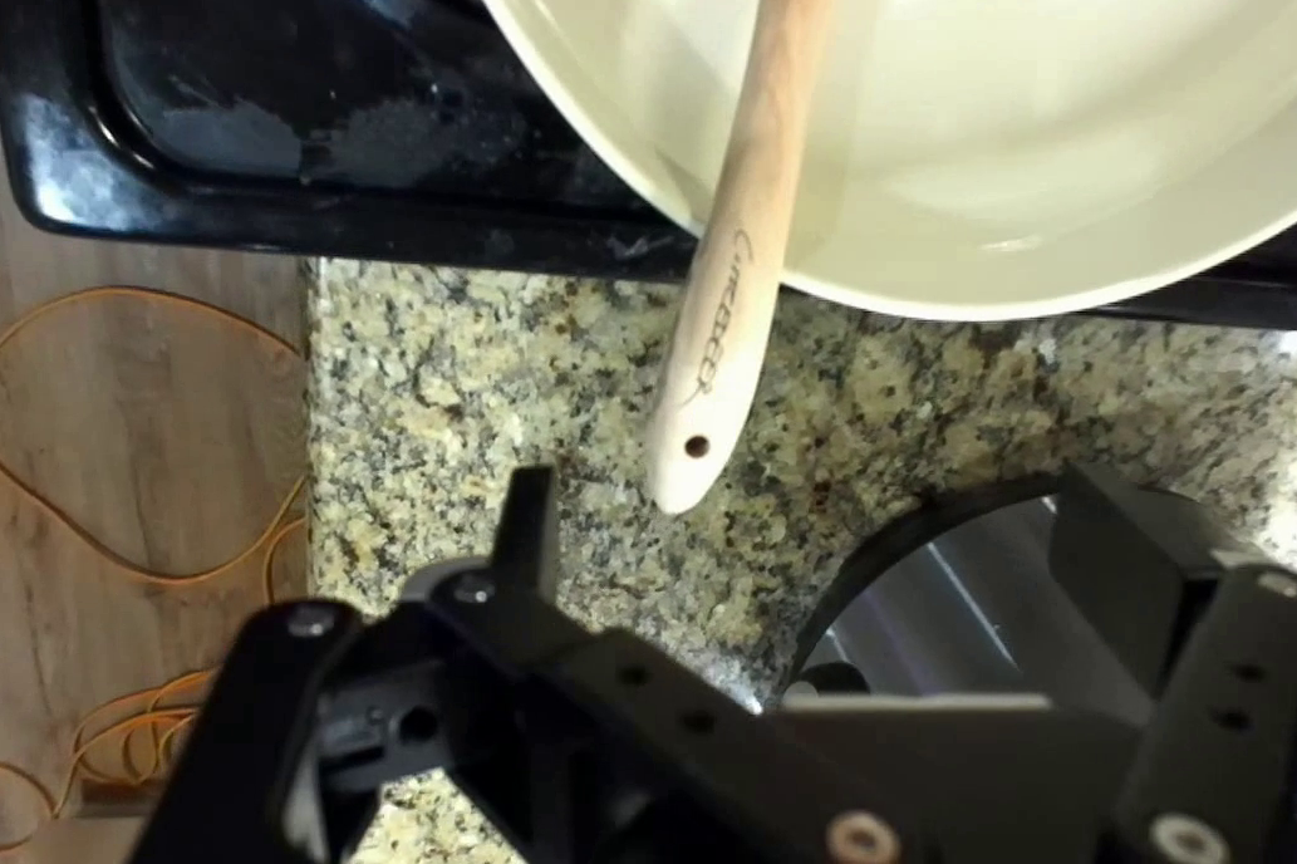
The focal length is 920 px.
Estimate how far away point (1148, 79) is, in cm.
26.5
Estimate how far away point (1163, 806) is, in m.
0.072
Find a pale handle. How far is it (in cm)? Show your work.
Pixel: (727, 303)
Endpoints: (707, 224), (786, 244)
Size in pixels = sqrt((786 - 707)**2 + (244 - 224)**2) = 81 px
True size ~ 1.9 cm
Distance = focal length * true size / size in pixels = 920 * 1.9 / 81 = 21.6 cm
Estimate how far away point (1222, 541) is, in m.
0.352
